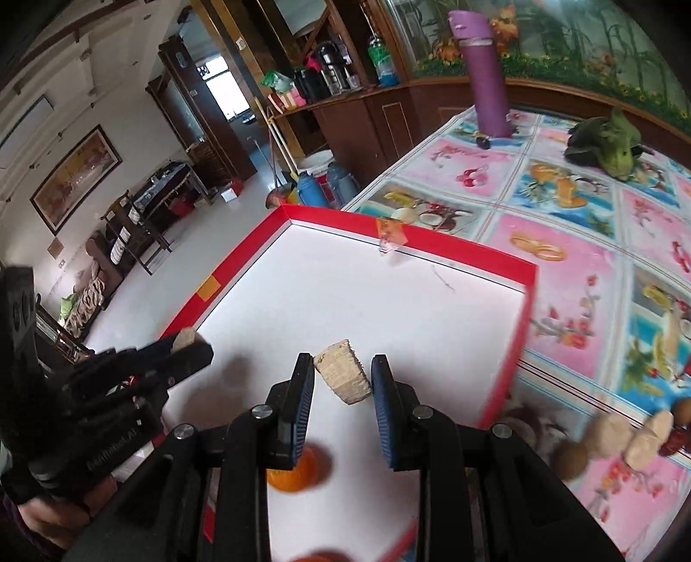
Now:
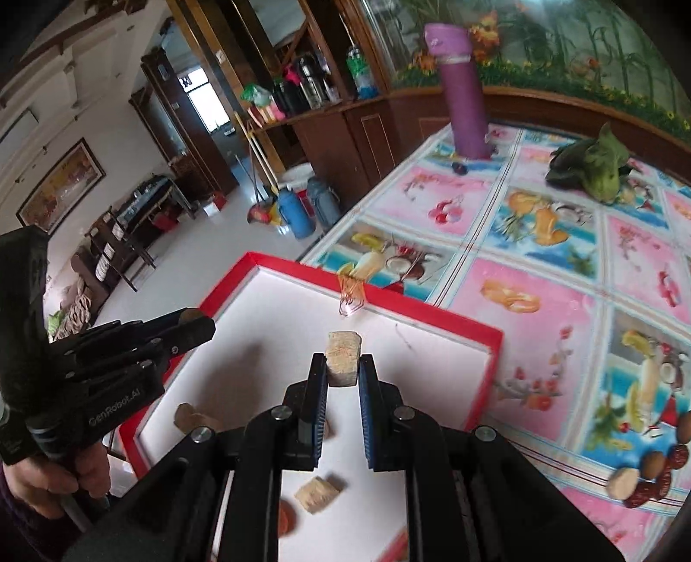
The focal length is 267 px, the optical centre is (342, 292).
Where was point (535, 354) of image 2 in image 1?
[566, 297]
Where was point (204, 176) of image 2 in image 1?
[222, 163]
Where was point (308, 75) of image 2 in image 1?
[328, 62]
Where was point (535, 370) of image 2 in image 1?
[567, 311]
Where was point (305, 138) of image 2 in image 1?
[325, 124]
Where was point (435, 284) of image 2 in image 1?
[467, 234]
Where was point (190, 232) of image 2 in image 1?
[206, 218]
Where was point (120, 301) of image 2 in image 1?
[135, 285]
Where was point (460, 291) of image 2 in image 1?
[491, 240]
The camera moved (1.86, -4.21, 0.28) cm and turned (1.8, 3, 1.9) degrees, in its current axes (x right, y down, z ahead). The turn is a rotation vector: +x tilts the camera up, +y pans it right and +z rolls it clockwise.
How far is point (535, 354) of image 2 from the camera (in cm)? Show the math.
Match in image 1: (566, 297)
Lens distortion: too large to triangulate
Estimated depth ≈ 15.1 cm
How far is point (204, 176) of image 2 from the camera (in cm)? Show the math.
Match in image 1: (222, 163)
Lens distortion: too large to triangulate
Estimated depth ≈ 303.1 cm
